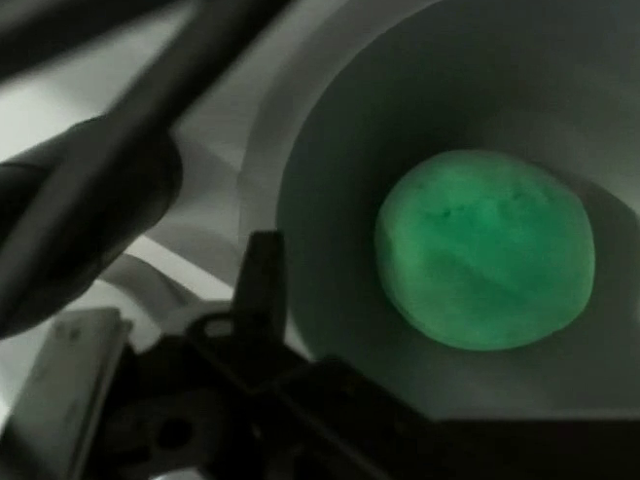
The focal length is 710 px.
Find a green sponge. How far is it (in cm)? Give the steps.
Location: (486, 260)
Edges: (375, 250), (593, 250)
Size in pixels = 593 − 375 = 218 px
Actual size ≈ 6.1 cm
Depth = focal length × actual size / size in pixels = 710 × 6.1 / 218 = 19.9 cm
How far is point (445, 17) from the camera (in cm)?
17.9
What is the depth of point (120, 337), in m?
0.114
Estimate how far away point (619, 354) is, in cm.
21.3
